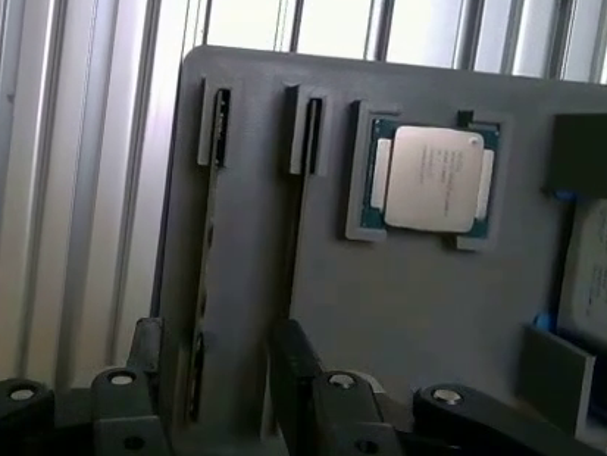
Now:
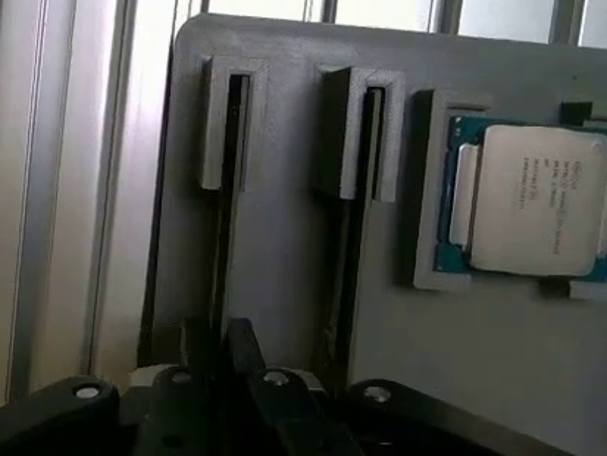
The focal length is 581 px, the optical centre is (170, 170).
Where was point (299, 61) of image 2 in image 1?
[269, 78]
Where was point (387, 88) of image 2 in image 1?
[323, 100]
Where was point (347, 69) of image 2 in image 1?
[297, 86]
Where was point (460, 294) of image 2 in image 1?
[383, 245]
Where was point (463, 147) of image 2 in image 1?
[381, 141]
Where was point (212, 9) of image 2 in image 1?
[209, 41]
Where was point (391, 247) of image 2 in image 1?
[333, 211]
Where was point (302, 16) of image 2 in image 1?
[272, 47]
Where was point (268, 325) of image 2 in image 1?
[245, 264]
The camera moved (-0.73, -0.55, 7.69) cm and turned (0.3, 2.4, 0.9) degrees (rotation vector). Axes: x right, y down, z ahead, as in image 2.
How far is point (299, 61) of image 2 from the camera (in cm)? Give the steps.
In image 1: (269, 78)
Lens distortion: small
Corrected for the turn = (269, 78) rotated by (-0.3, -2.4, -0.9) degrees = (243, 80)
Parallax in x = 243 - 299 = -56 px
Pixels from centre = 243 - 170 = 73 px
Depth = (focal length * move right - pixels from centre * move ahead) / parallax = (581 * (-0.73) - 73 * 7.69) / (-56) = (-424.13 - 561.37) / (-56) = -985.5 / (-56) = 17.6 cm
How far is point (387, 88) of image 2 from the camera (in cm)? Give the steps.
In image 1: (323, 100)
Lens distortion: small
Corrected for the turn = (323, 100) rotated by (-0.3, -2.4, -0.9) degrees = (296, 102)
Parallax in x = 296 - 387 = -91 px
Pixels from centre = 296 - 170 = 126 px
Depth = (focal length * move right - pixels from centre * move ahead) / parallax = (581 * (-0.73) - 126 * 7.69) / (-91) = (-424.13 - 968.94) / (-91) = -1393.07 / (-91) = 15.3 cm
